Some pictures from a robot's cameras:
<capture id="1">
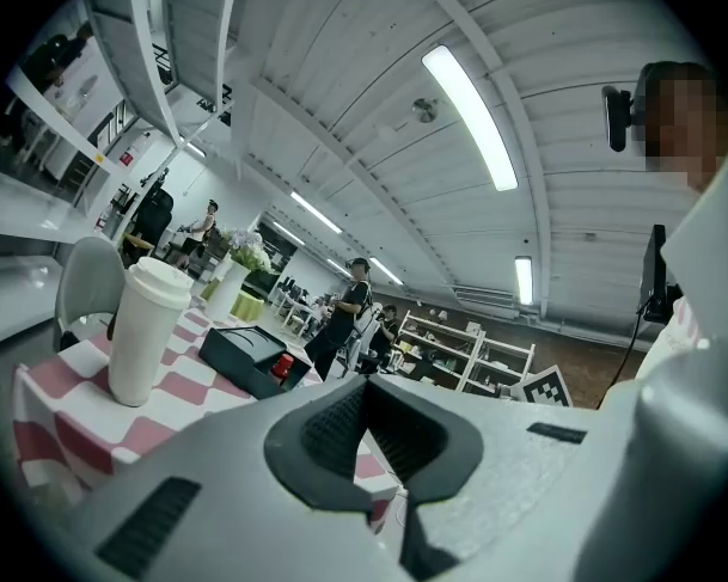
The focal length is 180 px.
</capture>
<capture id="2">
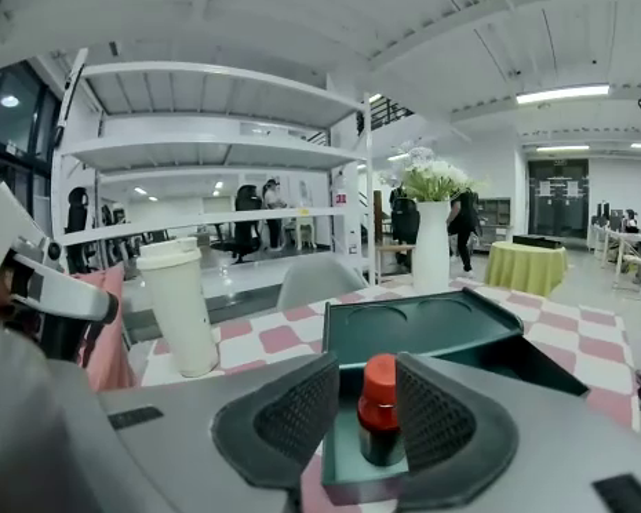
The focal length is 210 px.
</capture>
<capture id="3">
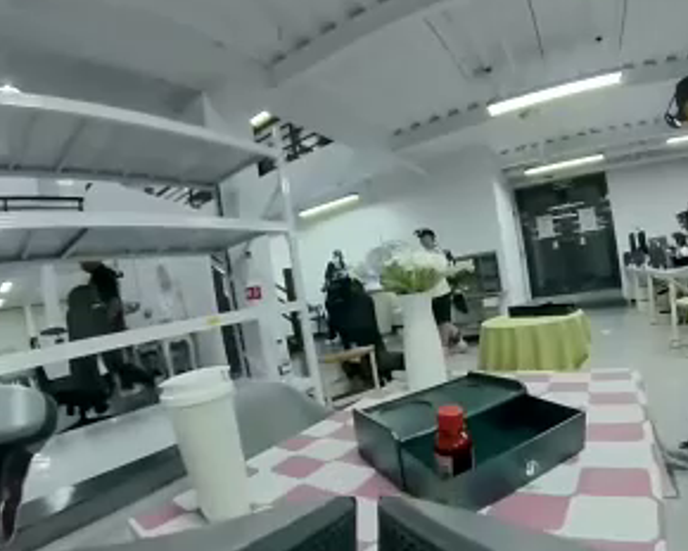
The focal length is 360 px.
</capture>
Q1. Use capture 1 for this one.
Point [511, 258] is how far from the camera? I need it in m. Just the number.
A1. 2.39

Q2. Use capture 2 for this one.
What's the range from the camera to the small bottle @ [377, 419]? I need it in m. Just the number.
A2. 0.12

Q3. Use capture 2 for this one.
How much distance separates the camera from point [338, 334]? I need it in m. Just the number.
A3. 0.25

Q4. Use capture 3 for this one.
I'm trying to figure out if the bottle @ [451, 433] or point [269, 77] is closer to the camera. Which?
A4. bottle @ [451, 433]

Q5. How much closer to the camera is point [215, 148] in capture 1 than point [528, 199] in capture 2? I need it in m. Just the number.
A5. 0.65

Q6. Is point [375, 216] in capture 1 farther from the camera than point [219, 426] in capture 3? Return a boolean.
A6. True

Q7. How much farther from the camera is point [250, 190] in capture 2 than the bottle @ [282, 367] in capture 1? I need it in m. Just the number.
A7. 2.25

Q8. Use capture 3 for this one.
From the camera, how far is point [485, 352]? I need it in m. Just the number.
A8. 1.95

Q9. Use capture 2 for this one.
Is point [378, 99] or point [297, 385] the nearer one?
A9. point [297, 385]

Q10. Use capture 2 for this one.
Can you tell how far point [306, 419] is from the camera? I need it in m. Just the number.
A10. 0.08

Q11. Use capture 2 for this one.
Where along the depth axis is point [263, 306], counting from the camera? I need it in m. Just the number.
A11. 1.22

